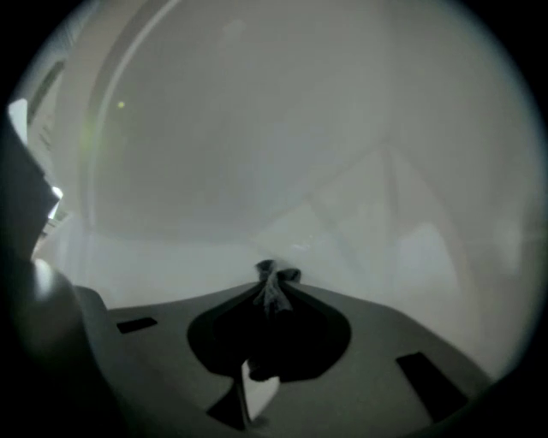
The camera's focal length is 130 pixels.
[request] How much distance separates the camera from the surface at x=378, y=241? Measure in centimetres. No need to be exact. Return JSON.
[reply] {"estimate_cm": 9}
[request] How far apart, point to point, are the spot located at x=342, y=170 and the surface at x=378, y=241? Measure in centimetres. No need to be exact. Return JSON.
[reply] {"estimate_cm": 8}
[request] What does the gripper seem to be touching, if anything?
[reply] Apparently a crumpled, greyish item
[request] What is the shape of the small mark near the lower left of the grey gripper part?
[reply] Roughly a slanted rectangle
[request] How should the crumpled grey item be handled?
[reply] Pinch it gently, without tugging hard
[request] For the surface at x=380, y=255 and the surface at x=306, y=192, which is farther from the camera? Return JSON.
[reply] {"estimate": "surface at x=306, y=192"}
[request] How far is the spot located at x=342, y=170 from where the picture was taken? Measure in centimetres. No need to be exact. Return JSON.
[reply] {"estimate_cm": 12}
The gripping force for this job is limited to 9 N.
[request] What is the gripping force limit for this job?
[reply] 9 N
